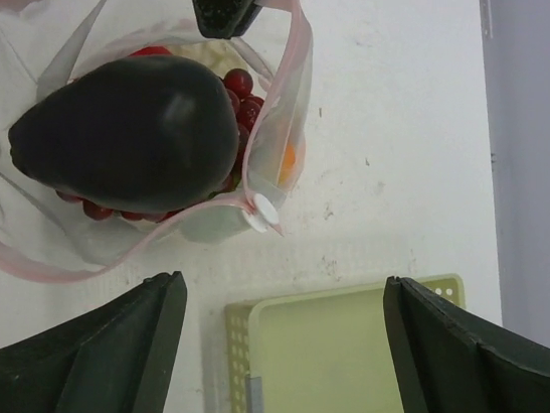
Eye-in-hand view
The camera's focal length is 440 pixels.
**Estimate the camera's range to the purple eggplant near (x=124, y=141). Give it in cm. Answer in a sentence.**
The purple eggplant near (x=124, y=141) appears at a camera distance of 18.5 cm.

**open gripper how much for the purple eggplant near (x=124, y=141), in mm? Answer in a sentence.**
The purple eggplant near (x=124, y=141) measures 67 mm across.

